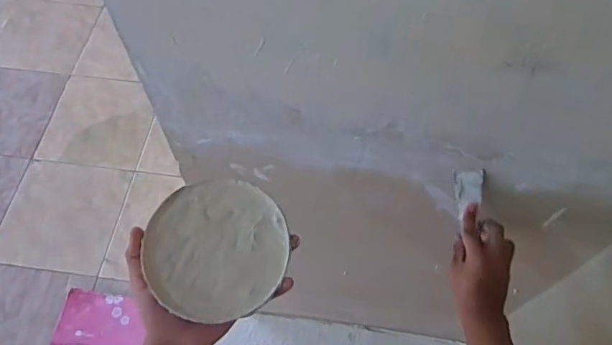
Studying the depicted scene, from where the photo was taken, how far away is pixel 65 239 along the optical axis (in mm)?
1632

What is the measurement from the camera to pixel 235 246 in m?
0.520

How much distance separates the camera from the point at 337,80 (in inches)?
21.27

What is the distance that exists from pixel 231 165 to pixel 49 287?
113.3 cm

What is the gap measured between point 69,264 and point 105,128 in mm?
523

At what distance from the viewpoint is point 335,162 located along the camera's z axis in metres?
0.691

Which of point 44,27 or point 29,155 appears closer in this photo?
point 29,155

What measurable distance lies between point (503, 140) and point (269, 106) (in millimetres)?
290

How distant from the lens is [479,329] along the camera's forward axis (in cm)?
63.1

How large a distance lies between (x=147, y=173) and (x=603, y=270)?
56.51 inches

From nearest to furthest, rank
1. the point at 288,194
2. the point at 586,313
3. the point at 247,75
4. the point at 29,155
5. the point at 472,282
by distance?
the point at 247,75 < the point at 472,282 < the point at 586,313 < the point at 288,194 < the point at 29,155

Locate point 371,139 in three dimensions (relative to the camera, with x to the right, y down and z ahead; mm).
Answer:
(84, -43, 632)

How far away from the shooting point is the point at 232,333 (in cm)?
150.1

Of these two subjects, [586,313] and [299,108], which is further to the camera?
[586,313]

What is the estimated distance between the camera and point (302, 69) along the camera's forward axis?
53.3 centimetres

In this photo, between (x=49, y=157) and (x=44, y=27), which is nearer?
(x=49, y=157)

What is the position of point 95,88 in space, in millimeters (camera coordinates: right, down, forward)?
(-818, -326, 1919)

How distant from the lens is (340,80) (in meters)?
0.540

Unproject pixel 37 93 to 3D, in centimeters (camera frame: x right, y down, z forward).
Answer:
(-104.9, -30.8, 192.9)

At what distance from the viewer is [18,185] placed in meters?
1.736

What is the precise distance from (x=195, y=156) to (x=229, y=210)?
0.697ft

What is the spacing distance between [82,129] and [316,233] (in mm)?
1209

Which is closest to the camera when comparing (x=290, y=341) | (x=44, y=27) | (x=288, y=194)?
(x=288, y=194)
